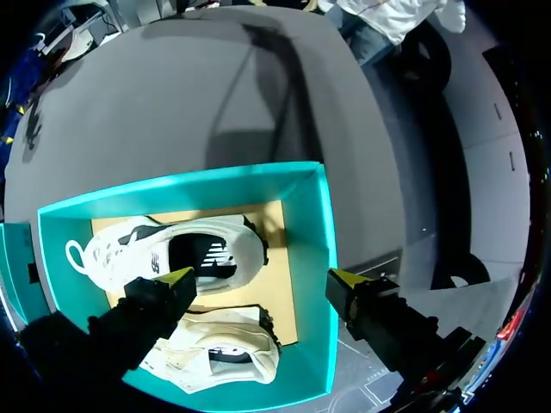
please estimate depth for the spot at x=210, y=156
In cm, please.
27.1
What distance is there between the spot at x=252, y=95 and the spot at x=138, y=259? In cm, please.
31.2
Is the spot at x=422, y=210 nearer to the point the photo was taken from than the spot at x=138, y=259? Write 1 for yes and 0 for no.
0
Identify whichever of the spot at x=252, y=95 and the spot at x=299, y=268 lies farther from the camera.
spot at x=252, y=95
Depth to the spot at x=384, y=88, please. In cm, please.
135.6
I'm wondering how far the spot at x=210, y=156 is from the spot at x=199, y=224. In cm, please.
14.1
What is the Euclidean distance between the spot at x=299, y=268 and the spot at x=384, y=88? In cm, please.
212.8
